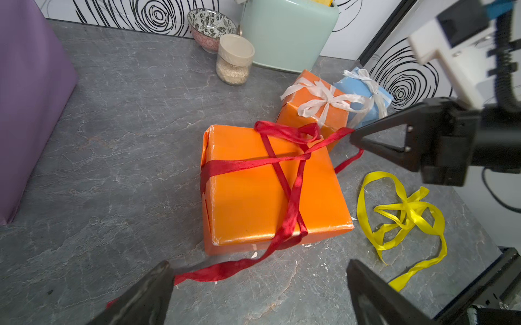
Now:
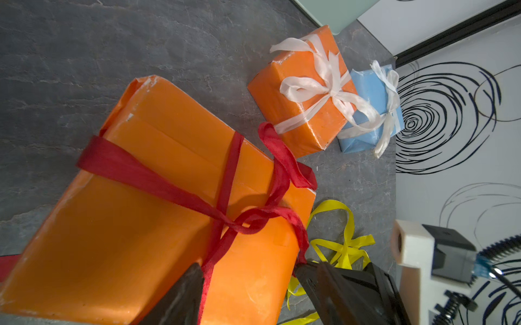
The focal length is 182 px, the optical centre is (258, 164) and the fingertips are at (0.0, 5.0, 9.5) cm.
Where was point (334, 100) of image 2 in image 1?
[333, 104]
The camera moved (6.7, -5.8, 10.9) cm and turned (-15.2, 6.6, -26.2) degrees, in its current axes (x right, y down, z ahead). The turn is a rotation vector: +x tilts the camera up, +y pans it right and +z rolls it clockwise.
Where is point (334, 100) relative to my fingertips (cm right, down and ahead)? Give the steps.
In image 1: (333, 104)
Lens distortion: small, but non-square pixels can throw off triangulation
Estimated depth ≈ 26.7 cm
Right of the camera ≈ 11.1 cm
Down from the camera ≈ -8.7 cm
From the fingertips = (right, down, depth) - fingertips = (11.1, -8.7, 26.7) - (0.0, 5.0, 9.5) = (11.1, -13.7, 17.2) cm
Between the fingers? no
